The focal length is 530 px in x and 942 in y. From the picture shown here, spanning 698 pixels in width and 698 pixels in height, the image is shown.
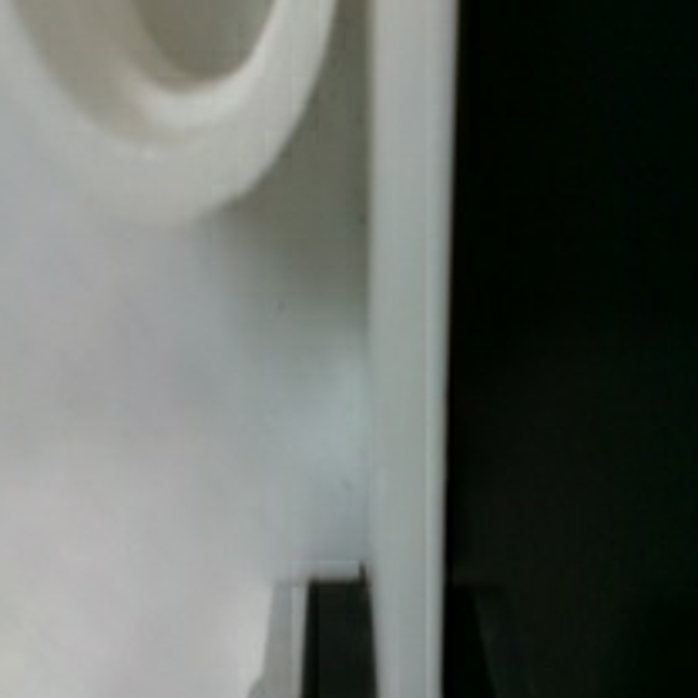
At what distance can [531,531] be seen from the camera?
95 mm

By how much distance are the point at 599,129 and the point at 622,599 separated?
4.9 centimetres

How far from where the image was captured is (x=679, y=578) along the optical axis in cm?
9.8

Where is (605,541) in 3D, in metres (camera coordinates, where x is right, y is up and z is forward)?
(0.046, -0.020, 0.096)

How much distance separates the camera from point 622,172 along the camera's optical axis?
0.273 feet

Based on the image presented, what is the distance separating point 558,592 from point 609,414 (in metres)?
0.021

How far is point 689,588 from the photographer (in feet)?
0.324

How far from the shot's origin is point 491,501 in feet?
0.305

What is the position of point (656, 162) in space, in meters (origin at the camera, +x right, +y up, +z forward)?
(0.048, 0.016, 0.083)

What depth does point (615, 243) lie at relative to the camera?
8.5cm

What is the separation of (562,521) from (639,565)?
1.6 centimetres

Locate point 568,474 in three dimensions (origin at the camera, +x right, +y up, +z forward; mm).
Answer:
(38, -12, 93)

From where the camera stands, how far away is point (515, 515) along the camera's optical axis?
0.308ft

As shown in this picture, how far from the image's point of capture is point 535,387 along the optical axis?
8.9 centimetres

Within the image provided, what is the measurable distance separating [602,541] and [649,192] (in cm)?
3.5

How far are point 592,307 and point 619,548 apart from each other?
1.07 inches

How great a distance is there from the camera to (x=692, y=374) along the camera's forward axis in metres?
0.090
